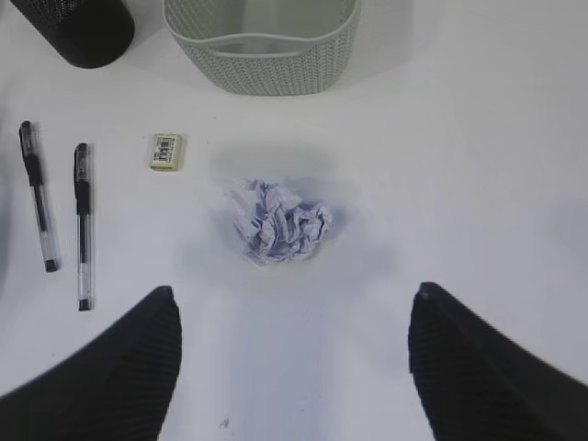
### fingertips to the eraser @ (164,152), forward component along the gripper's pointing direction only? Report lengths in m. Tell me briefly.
Around 0.280m forward.

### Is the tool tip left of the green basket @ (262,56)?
no

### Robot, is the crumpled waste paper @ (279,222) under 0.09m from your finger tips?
no

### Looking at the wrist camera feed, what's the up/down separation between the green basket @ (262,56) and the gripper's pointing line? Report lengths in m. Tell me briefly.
Roughly 0.034m up.

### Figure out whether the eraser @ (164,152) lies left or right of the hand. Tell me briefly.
From what I can see, left.

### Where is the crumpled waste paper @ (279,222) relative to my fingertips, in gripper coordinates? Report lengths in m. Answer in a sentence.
Shift 0.005m left, 0.076m down and 0.193m forward.

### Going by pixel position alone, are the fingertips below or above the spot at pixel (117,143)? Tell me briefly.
In the image, the fingertips are below the spot at pixel (117,143).

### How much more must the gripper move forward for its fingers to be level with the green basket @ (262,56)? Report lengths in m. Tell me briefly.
About 0.251m along the axis.

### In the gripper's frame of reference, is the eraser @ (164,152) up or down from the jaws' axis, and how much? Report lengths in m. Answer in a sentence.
Move the gripper 0.049m down.

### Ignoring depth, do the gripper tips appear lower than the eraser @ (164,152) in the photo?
Yes.

